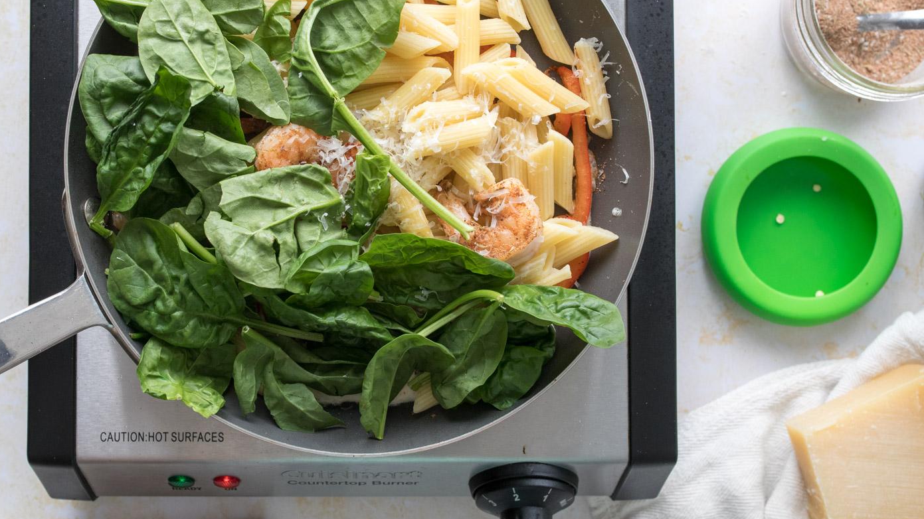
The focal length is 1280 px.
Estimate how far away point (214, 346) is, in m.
0.538
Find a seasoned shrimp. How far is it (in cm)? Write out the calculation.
Pixel: (497, 220)
Edge pixels: (439, 201), (541, 229)
Apparent span = √((541 - 439)² + (229 - 201)²) = 106 px
True span ≈ 4.3 cm
Distance = focal length · true span / apparent span = 1280 · 4.3 / 106 = 51.9 cm
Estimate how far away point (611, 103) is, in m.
0.569
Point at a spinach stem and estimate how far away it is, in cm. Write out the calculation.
Pixel: (374, 144)
Edge pixels: (297, 27), (465, 237)
Apparent span = √((465 - 297)² + (237 - 27)²) = 269 px
True span ≈ 11.0 cm
Distance = focal length · true span / apparent span = 1280 · 11.0 / 269 = 52.3 cm
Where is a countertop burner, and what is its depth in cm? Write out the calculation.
Pixel: (233, 460)
Edge pixels: (32, 16), (673, 432)
Apparent span = √((673 - 32)² + (432 - 16)²) = 764 px
True span ≈ 35.8 cm
Distance = focal length · true span / apparent span = 1280 · 35.8 / 764 = 60.0 cm
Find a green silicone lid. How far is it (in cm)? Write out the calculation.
Pixel: (802, 226)
Edge pixels: (704, 198), (898, 255)
Apparent span = √((898 - 704)² + (255 - 198)²) = 202 px
True span ≈ 10.5 cm
Distance = focal length · true span / apparent span = 1280 · 10.5 / 202 = 66.5 cm
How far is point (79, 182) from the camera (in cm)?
53.2
